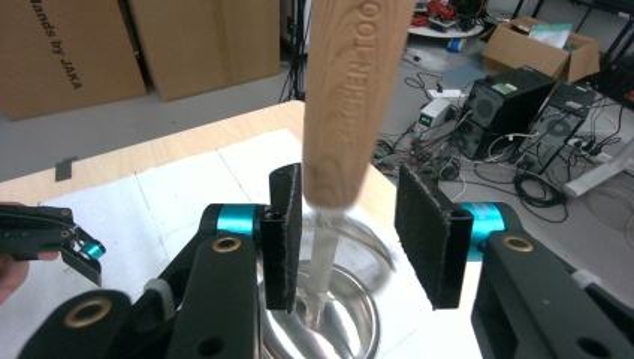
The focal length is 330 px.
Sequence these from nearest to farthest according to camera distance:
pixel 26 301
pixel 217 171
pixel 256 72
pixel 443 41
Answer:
pixel 26 301, pixel 217 171, pixel 256 72, pixel 443 41

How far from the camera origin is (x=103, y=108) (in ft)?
5.638

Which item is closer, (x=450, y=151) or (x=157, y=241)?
(x=157, y=241)

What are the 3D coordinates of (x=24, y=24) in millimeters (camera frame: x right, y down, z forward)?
(-1230, -651, 1366)

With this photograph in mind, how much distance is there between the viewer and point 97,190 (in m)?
0.468

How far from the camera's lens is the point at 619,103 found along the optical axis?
2051mm

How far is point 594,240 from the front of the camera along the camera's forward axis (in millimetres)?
1252

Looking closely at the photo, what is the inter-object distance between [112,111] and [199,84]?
18.54 inches

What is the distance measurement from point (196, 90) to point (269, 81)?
0.446 metres

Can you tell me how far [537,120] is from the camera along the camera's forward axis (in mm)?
1412

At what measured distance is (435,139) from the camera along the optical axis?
1574mm

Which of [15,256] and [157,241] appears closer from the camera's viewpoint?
[15,256]

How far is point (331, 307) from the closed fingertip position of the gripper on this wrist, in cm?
27.8

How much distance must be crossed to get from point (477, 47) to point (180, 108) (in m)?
2.289

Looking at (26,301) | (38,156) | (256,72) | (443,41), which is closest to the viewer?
(26,301)

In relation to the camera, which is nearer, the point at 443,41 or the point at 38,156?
the point at 38,156

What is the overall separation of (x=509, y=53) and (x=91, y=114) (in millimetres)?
2499

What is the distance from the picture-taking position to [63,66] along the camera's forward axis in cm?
152.9

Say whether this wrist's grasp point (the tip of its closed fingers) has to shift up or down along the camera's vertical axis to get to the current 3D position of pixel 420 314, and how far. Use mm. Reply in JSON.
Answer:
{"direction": "down", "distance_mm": 146}

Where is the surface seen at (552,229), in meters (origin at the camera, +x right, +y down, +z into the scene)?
(0.937, 0.201, 1.281)

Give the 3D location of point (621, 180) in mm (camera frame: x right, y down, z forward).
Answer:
(1428, 5, 1513)

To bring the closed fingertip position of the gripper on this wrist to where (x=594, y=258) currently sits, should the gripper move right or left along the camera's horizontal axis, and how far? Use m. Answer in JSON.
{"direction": "right", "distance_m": 1.020}

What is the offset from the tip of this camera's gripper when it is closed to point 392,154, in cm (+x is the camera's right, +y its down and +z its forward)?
(35.8, -12.4, 145.9)

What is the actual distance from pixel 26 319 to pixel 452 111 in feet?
5.865

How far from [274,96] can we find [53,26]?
1.054 metres

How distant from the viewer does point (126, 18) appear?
1604 millimetres

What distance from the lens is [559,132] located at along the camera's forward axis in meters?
1.339
